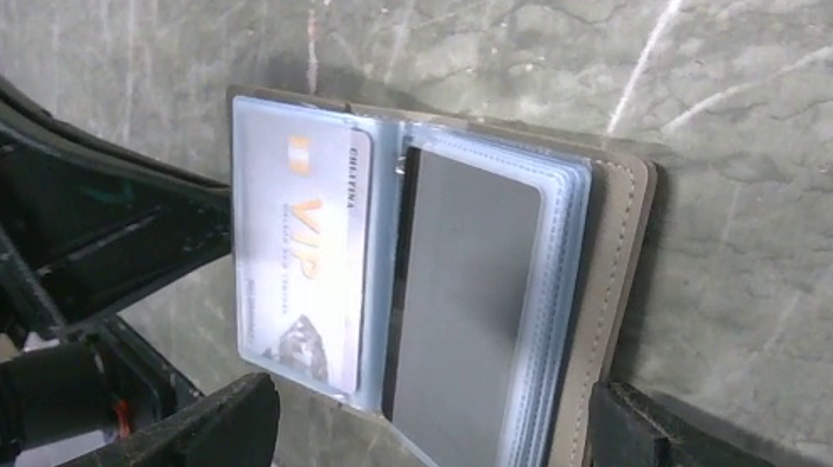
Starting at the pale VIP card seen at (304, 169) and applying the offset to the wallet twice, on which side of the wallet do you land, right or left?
Right.
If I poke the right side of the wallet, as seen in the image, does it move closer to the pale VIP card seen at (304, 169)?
Yes.
